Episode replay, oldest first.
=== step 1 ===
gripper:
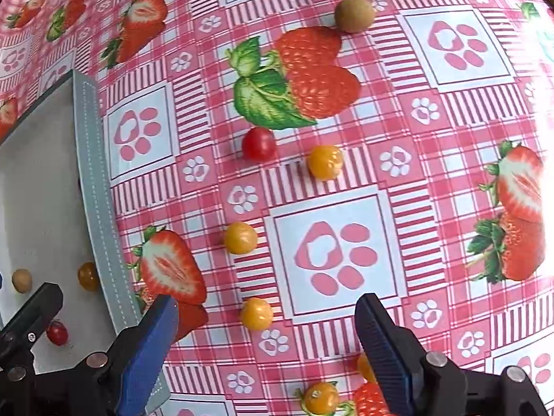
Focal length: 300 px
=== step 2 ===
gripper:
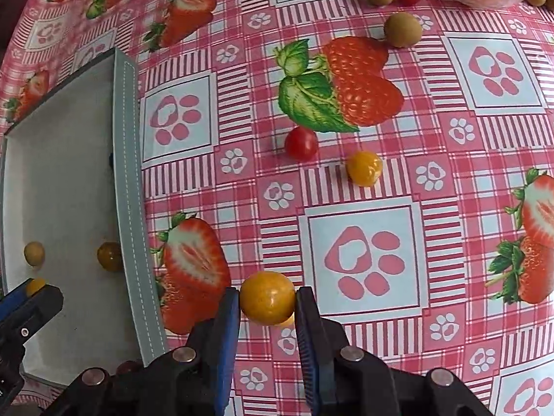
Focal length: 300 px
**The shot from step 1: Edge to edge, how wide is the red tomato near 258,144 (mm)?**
21mm

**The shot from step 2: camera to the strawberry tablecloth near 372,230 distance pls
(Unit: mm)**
177mm

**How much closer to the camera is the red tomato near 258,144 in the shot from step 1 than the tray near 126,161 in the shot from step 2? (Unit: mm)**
32mm

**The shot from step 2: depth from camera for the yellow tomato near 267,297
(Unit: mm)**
113mm

